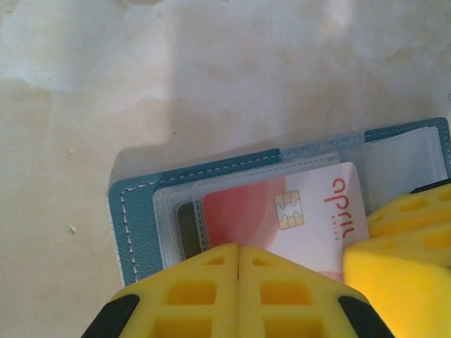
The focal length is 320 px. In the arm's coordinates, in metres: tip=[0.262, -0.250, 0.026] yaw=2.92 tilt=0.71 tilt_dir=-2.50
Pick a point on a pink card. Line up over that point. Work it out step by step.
Pink card: pixel (249, 216)
Spot straight below the gripper: (217, 250)
Error right in the picture ≈ 0.004 m
Error up in the picture ≈ 0.013 m
Picture right, in the arm's axes = (cos(yaw), sin(yaw)) = (cos(2.92), sin(2.92)) = (-0.976, 0.220)
Picture up, in the arm's axes = (-sin(yaw), cos(yaw)) = (-0.220, -0.976)
Move = error right × picture right + error up × picture up = 0.004 × (-0.976, 0.220) + 0.013 × (-0.220, -0.976) = (-0.007, -0.012) m
Goal = tip + move = (0.262, -0.250) + (-0.007, -0.012) = (0.255, -0.262) m
Length of the move = √((-0.007)² + (-0.012)²) = 0.014 m
Already lined up (within 0.02 m)? 0.014 < 0.02, so yes
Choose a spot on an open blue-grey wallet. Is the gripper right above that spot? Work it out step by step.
Open blue-grey wallet: pixel (139, 211)
Spot straight below the gripper: (217, 250)
Error right in the picture ≈ -0.027 m
Error up in the picture ≈ 0.015 m
Picture right, in the arm's axes = (cos(yaw), sin(yaw)) = (cos(2.92), sin(2.92)) = (-0.976, 0.220)
Picture up, in the arm's axes = (-sin(yaw), cos(yaw)) = (-0.220, -0.976)
Move = error right × picture right + error up × picture up = -0.027 × (-0.976, 0.220) + 0.015 × (-0.220, -0.976) = (0.023, -0.021) m
Goal = tip + move = (0.262, -0.250) + (0.023, -0.021) = (0.285, -0.271) m
Length of the move = √(0.023² + (-0.021)²) = 0.031 m
Lined up (within 0.02 m)? 0.031 ≥ 0.02, so no
